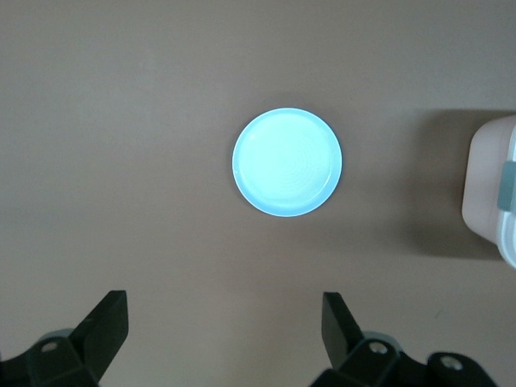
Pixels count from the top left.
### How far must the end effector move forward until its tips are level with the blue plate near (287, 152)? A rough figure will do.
about 42 centimeters

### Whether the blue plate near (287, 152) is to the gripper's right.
yes

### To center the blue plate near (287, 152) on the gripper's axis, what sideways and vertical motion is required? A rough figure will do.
right by 8 centimeters, up by 8 centimeters

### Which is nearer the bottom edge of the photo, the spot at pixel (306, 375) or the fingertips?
the spot at pixel (306, 375)

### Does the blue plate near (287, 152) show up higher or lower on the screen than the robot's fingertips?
higher

